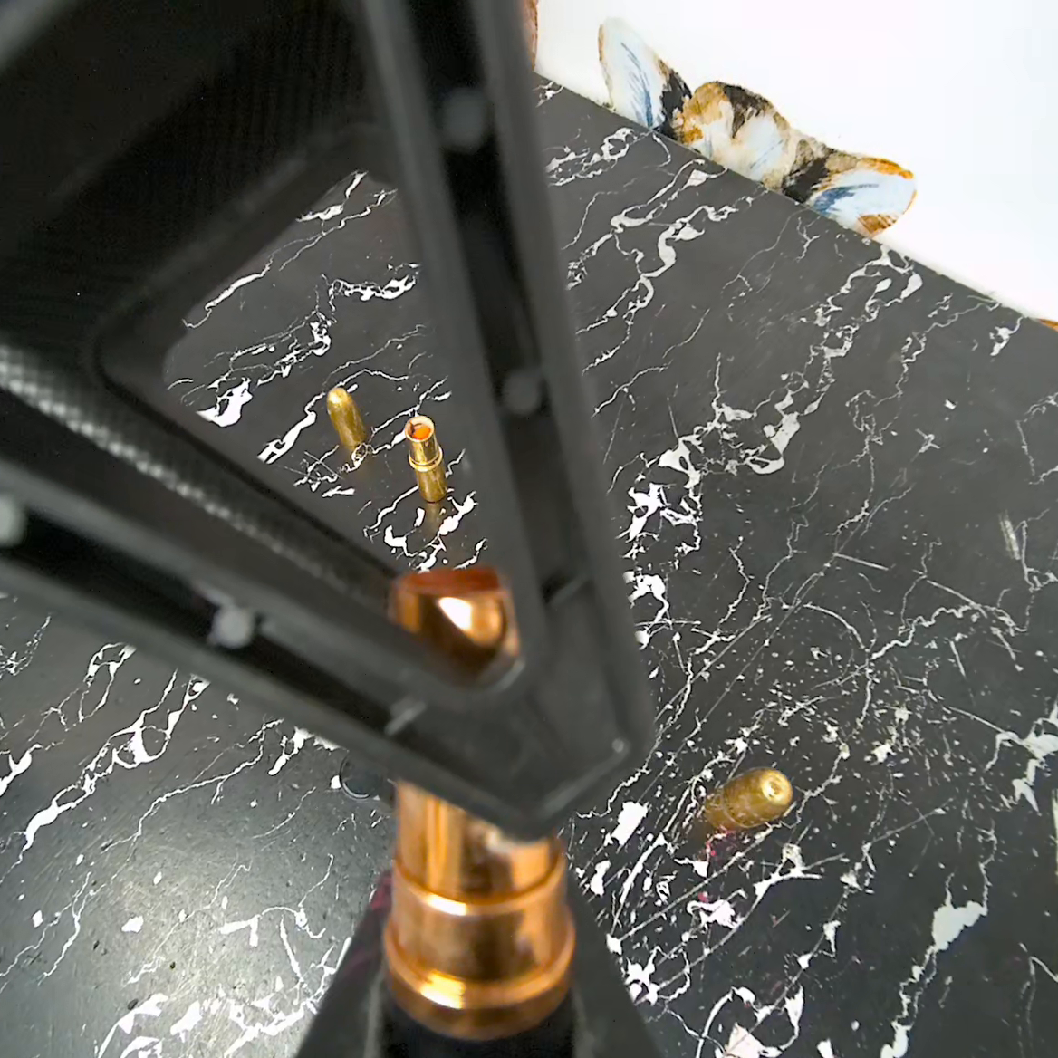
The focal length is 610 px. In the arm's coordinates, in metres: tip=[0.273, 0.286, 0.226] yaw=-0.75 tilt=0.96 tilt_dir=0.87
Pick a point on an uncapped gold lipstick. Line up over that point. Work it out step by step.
Uncapped gold lipstick: pixel (427, 460)
Where the gripper would land: (519, 903)
Gap right in the picture ≈ -0.049 m
Gap up in the picture ≈ 0.206 m
Picture right, in the arm's axes = (cos(yaw), sin(yaw)) = (cos(-0.75), sin(-0.75)) = (0.732, -0.682)
Picture up, in the arm's axes = (-sin(yaw), cos(yaw)) = (0.682, 0.732)
Move = gap right * picture right + gap up * picture up = -0.049 * (0.732, -0.682) + 0.206 * (0.682, 0.732) = (0.105, 0.184) m
Target = tip + move = (0.273, 0.286) + (0.105, 0.184) = (0.378, 0.470) m
Length of the move = sqrt(0.105^2 + 0.184^2) = 0.212 m
Lined up already (within 0.02 m)? 0.212 >= 0.02, so no
